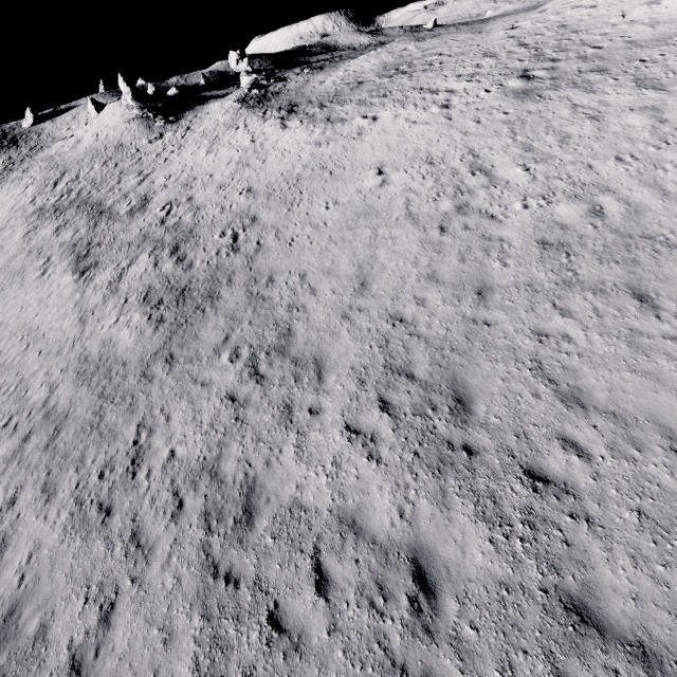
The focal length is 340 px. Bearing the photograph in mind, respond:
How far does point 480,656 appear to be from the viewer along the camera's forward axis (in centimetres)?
538

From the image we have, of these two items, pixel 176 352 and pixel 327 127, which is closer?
pixel 176 352

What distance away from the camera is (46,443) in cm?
1110

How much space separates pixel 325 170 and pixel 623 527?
19862mm

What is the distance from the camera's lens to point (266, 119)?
99.8ft

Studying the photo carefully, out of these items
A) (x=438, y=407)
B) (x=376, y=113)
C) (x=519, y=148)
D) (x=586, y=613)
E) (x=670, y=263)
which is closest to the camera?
(x=586, y=613)

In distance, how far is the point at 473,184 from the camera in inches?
591

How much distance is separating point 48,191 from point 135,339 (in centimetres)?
3101

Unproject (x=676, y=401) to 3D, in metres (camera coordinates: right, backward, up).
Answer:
(7.31, -7.32, -1.36)

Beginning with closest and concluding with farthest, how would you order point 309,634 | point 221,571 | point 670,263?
point 309,634
point 221,571
point 670,263

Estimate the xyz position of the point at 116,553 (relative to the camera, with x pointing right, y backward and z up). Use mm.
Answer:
(-5220, -7973, -5070)

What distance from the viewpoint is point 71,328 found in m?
15.5

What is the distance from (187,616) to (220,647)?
98 centimetres

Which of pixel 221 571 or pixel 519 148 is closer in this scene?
pixel 221 571

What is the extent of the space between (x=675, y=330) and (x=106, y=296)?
845 inches

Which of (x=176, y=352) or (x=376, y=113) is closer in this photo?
(x=176, y=352)

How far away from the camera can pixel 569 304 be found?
9.79 metres

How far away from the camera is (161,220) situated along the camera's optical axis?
21.0 metres

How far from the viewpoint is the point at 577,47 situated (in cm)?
2002

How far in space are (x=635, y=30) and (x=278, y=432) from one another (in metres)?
28.3

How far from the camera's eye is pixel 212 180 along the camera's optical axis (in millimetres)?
23359

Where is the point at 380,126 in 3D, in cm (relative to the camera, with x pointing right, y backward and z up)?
(269, -2180, 1366)

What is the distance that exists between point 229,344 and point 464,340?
313 inches
